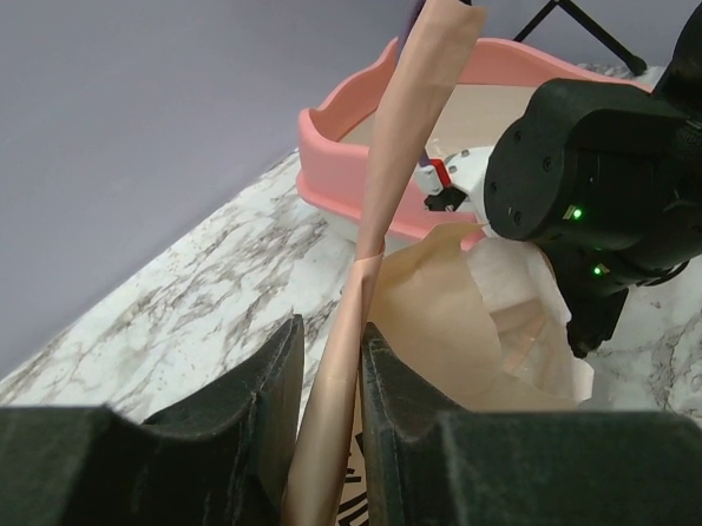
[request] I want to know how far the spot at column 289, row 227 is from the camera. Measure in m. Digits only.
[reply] 0.647
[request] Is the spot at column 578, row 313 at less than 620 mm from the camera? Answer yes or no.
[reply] Yes.
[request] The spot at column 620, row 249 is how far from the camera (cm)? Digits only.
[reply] 21.3
